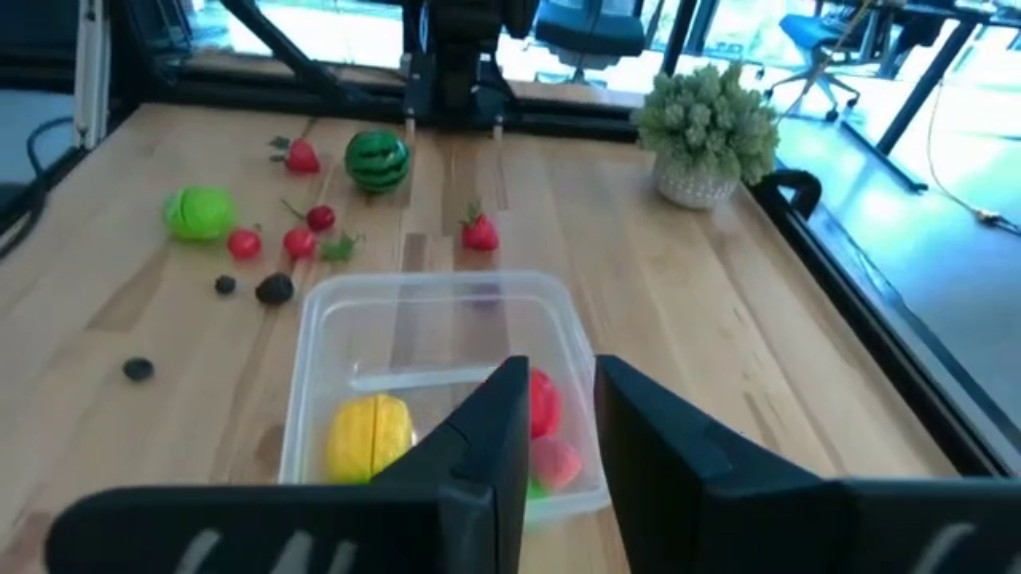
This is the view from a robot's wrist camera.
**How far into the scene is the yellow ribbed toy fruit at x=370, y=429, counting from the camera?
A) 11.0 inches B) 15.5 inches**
A

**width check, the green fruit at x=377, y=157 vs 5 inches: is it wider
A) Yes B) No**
B

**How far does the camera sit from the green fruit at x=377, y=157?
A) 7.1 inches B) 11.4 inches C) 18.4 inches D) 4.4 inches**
C

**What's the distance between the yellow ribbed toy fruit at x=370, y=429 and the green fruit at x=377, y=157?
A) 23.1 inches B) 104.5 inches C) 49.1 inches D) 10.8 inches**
D

